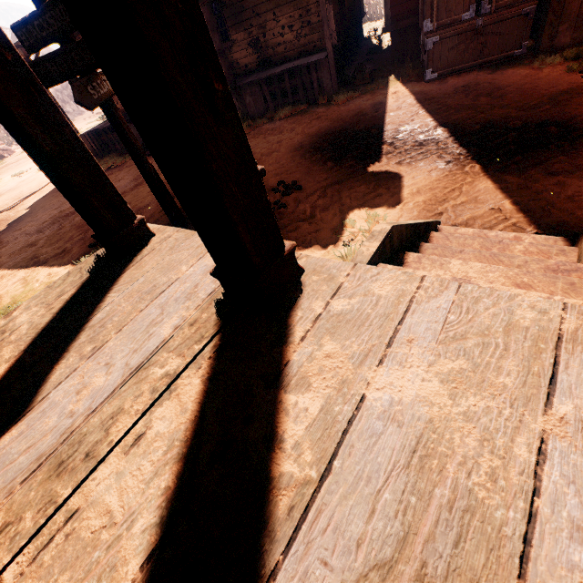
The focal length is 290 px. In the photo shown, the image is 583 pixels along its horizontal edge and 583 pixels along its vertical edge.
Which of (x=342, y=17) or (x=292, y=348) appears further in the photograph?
(x=342, y=17)

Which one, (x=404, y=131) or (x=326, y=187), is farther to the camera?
(x=404, y=131)

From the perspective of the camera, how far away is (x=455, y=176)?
12.5 feet

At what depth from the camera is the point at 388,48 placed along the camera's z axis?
11227mm

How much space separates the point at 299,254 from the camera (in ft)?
6.12

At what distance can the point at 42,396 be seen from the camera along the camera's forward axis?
5.16 ft

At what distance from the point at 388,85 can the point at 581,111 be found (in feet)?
16.5

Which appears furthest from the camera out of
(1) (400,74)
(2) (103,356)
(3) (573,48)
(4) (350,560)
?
(1) (400,74)

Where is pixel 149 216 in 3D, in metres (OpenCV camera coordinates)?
(-2.86, -1.52, 5.88)

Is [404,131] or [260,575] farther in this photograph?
[404,131]

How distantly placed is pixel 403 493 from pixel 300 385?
1.62 ft

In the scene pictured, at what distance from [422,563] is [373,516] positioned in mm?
144

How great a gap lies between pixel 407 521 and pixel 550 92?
688cm

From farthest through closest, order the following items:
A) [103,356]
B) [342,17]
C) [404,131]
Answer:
1. [342,17]
2. [404,131]
3. [103,356]

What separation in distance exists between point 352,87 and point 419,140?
528 cm

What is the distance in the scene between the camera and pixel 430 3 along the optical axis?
622 cm

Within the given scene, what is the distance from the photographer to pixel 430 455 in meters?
0.91

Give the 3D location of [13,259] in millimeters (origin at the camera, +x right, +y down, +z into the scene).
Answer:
(-6026, -700, 6312)

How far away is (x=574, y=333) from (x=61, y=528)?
1986mm

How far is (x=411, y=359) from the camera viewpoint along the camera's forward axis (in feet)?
3.75

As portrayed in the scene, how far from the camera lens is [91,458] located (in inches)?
48.1

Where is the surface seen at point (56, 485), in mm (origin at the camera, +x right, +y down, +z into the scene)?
(-948, 786, 1178)

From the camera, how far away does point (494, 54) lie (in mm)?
6520
